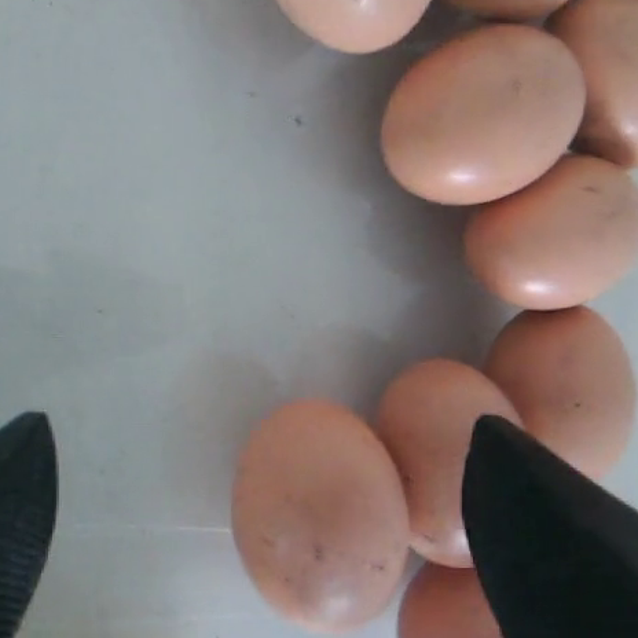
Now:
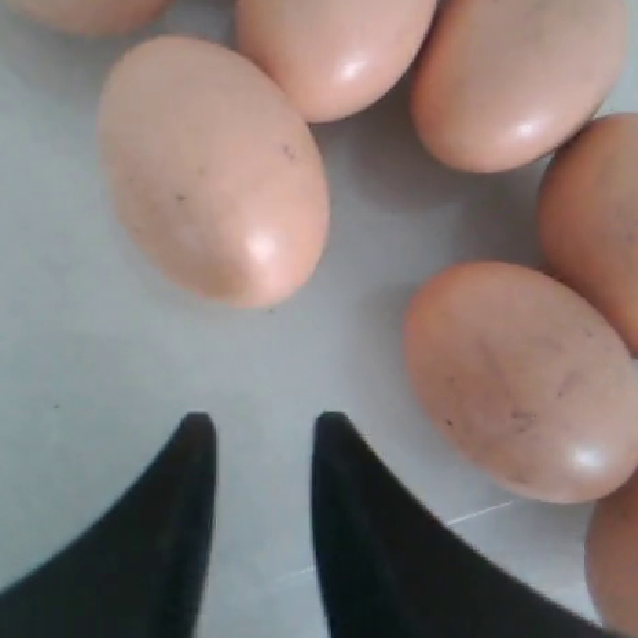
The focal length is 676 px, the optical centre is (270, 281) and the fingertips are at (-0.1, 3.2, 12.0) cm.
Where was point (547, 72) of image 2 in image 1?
[585, 263]
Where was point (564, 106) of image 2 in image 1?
[575, 291]
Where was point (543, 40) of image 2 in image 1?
[602, 240]
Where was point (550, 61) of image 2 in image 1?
[592, 256]
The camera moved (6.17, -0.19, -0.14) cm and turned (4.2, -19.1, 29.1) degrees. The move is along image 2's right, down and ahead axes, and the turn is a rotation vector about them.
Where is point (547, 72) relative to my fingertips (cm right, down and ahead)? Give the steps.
Same point in image 1: (585, 263)
Lens distortion: small
With the camera's turn undone = (585, 263) rotated by (-4.2, 19.1, -29.1) degrees = (855, 61)
Disparity in x = 855 - 547 = 308 px
Pixels from centre = 855 - 270 = 585 px
Depth = (focal length * move right - pixels from centre * move ahead) / disparity = (676 * 6.17 - 585 * (-0.14)) / 308 = (4170.92 - (-81.9)) / 308 = 4252.82 / 308 = 13.8 cm
Right of the camera = (x - centre x) * depth / focal length = (547 - 270) * 13.8 / 676 = 5.7 cm
Down from the camera = (y - centre y) * depth / focal length = (72 - 281) * 13.8 / 676 = -4.3 cm
Offset = (right, down, depth) - fingertips = (5.7, -4.3, 13.8) - (-0.1, 3.2, 12.0) = (5.8, -7.5, 1.8) cm
Would closing now pinch that exact spot? no
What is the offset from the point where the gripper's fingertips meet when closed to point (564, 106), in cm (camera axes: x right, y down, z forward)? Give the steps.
Same point in image 1: (575, 291)
Lens distortion: small
With the camera's turn undone = (575, 291) rotated by (-4.2, 19.1, -29.1) degrees = (862, 96)
Disparity in x = 862 - 564 = 298 px
Pixels from centre = 862 - 270 = 592 px
Depth = (focal length * move right - pixels from centre * move ahead) / disparity = (676 * 6.17 - 592 * (-0.14)) / 298 = (4170.92 - (-82.88)) / 298 = 4253.8 / 298 = 14.3 cm
Right of the camera = (x - centre x) * depth / focal length = (564 - 270) * 14.3 / 676 = 6.2 cm
Down from the camera = (y - centre y) * depth / focal length = (106 - 281) * 14.3 / 676 = -3.7 cm
Offset = (right, down, depth) - fingertips = (6.2, -3.7, 14.3) - (-0.1, 3.2, 12.0) = (6.3, -6.9, 2.3) cm
Would closing now pinch that exact spot? no
